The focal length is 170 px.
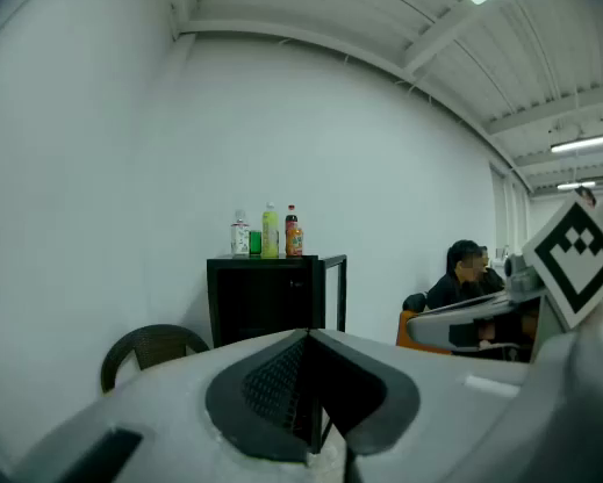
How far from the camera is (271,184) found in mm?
1023

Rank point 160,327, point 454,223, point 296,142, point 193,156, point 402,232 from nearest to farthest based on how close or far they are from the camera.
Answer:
point 160,327 → point 193,156 → point 296,142 → point 402,232 → point 454,223

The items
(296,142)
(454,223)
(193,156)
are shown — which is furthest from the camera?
(454,223)

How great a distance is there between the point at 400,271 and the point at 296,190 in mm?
989

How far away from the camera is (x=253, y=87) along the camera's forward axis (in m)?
1.002

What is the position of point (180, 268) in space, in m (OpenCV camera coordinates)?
(-0.679, 0.150, 0.875)

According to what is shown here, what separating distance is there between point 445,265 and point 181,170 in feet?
7.478

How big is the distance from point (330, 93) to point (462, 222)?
1880 mm

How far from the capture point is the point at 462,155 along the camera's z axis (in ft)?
5.259

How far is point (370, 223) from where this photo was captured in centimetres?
118.9

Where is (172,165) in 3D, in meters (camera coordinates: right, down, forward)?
(-0.767, -0.454, 0.871)

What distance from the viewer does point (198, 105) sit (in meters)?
0.905

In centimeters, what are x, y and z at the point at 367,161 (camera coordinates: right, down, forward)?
(49.1, -60.0, 120.3)

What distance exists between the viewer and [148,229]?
831mm

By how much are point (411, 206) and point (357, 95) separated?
3.468ft

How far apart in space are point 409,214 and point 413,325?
56.60 inches

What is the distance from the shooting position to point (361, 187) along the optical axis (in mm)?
1181

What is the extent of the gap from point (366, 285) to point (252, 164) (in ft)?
3.592

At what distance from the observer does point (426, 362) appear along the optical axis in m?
0.057

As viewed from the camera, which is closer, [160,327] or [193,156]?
[160,327]

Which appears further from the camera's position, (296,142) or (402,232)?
(402,232)

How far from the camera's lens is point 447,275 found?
103.9cm

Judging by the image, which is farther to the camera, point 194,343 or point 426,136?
point 426,136
